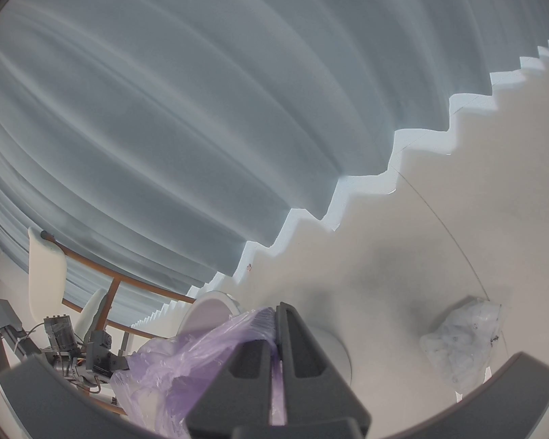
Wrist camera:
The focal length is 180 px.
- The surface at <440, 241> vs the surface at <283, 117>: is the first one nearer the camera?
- yes
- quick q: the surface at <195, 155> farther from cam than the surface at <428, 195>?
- yes
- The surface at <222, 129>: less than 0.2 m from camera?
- no
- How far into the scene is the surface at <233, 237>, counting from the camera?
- I'd estimate 0.625 m.
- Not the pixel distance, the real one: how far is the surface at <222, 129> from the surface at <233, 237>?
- Close to 0.416 m.
